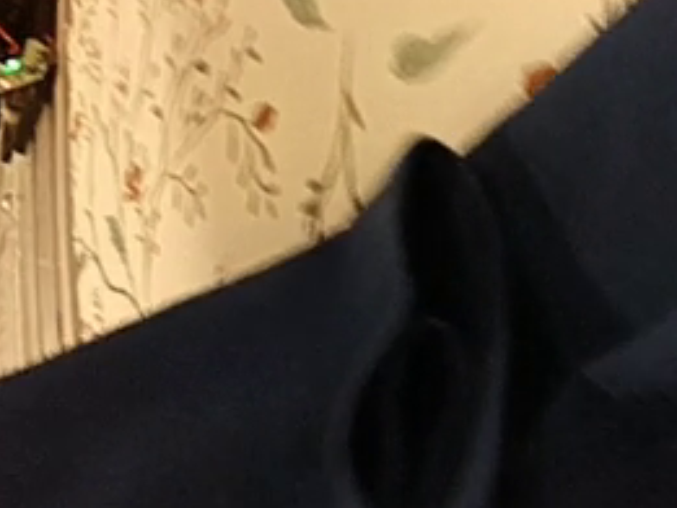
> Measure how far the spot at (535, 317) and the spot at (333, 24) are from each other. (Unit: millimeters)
105 mm.
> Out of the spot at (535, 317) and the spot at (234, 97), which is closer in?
The spot at (535, 317).
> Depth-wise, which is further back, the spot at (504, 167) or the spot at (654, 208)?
The spot at (504, 167).
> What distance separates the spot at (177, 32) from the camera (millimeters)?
299 mm.
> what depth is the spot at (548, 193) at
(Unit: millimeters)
135 mm.
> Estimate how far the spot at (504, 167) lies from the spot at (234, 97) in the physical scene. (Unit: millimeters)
127 mm.
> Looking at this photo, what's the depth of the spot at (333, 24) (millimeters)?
210 mm.
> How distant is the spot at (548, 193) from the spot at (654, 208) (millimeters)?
20 mm.
